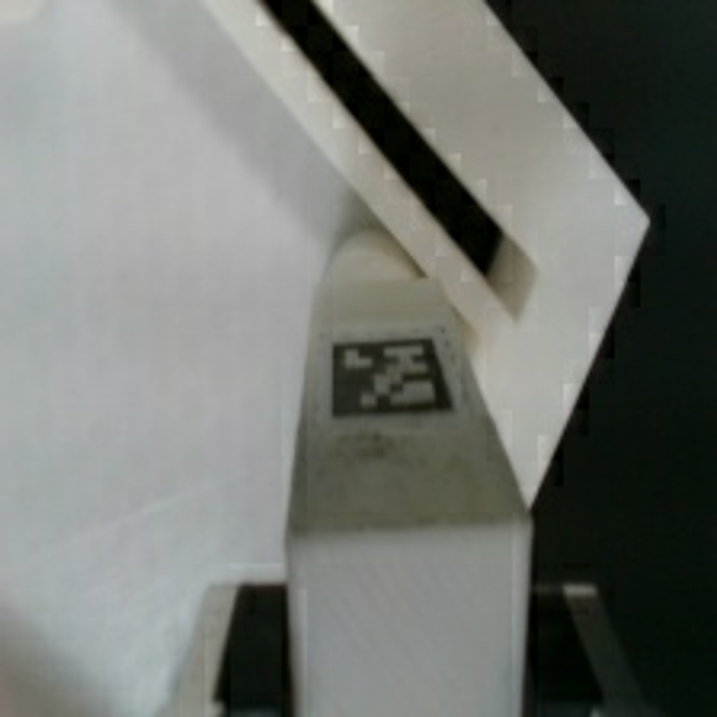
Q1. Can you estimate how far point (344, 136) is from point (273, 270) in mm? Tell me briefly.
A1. Close to 38 millimeters.

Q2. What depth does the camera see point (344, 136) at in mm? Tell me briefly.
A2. Point (344, 136) sits about 117 millimeters away.

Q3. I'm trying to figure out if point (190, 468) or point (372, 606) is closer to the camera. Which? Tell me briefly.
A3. Closer: point (372, 606)

